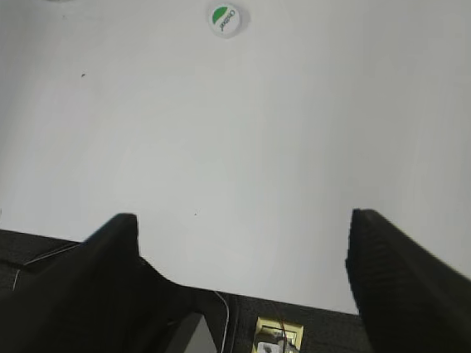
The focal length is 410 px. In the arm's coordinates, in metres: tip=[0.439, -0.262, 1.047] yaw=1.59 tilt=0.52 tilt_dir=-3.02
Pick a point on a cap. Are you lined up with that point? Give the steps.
Cap: at (225, 20)
Going straight down, the gripper lands at: (255, 210)
Error right in the picture ≈ -0.027 m
Error up in the picture ≈ 0.184 m
Picture right, in the arm's axes = (cos(yaw), sin(yaw)) = (cos(1.59), sin(1.59)) = (-0.019, 1.000)
Picture up, in the arm's axes = (-sin(yaw), cos(yaw)) = (-1.000, -0.019)
Move = error right × picture right + error up × picture up = -0.027 × (-0.019, 1.000) + 0.184 × (-1.000, -0.019) = (-0.183, -0.030) m
Goal = tip + move = (0.439, -0.262) + (-0.183, -0.030) = (0.256, -0.292) m
Distance to move = √((-0.183)² + (-0.030)²) = 0.185 m
Lined up (within 0.02 m)? 0.185 ≥ 0.02, so no
